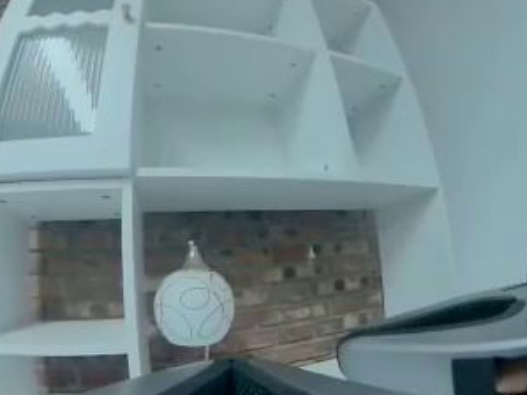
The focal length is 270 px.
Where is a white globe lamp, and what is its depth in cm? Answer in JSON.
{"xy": [192, 305], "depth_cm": 37.3}
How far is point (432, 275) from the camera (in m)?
0.58
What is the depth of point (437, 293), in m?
0.56
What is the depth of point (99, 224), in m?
0.65
